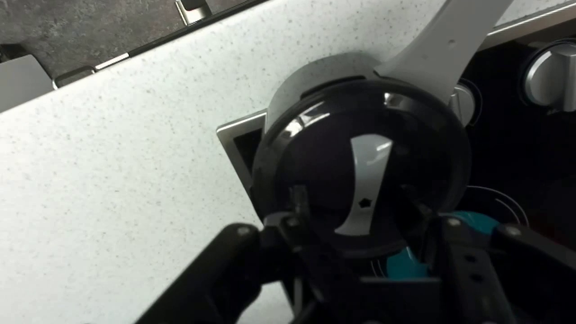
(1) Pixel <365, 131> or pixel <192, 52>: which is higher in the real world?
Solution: Pixel <365, 131>
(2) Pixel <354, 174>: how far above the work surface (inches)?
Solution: 4.0 inches
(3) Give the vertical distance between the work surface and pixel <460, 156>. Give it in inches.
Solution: 3.8 inches
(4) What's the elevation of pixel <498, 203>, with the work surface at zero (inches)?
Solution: 0.0 inches
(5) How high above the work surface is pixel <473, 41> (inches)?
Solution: 3.1 inches
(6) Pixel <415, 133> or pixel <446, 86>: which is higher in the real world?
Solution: Pixel <415, 133>
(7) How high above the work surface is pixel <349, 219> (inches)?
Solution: 4.0 inches
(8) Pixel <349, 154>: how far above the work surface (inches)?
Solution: 4.0 inches
